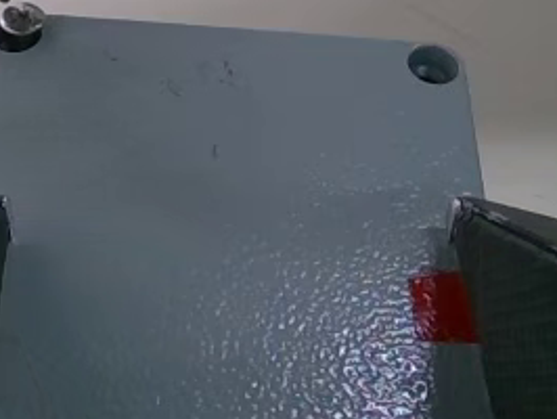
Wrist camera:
dist the screw at [21, 19] to pixel [396, 227] (cm): 5.7
pixel [181, 294] → the lid at [214, 267] length (cm): 0.5
distance from camera to the lid at [214, 267] (cm): 9.5
distance from camera to pixel [225, 241] (cm): 9.7
